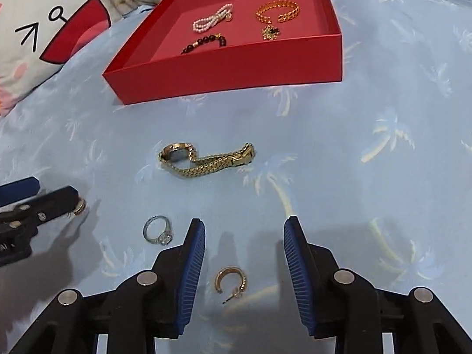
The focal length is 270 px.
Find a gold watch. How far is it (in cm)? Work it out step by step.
Location: (207, 160)
Edges: (158, 159), (251, 161)
Span in the image = √((251 − 158)² + (161 − 159)²) = 93 px
Physical span ≈ 6.9 cm
Depth = focal length × physical span ÷ span in the image = 270 × 6.9 ÷ 93 = 20.0 cm
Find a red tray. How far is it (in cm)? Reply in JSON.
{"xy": [234, 76], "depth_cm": 24.0}
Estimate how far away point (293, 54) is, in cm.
21.1
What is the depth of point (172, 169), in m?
0.195
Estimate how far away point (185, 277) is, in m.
0.083
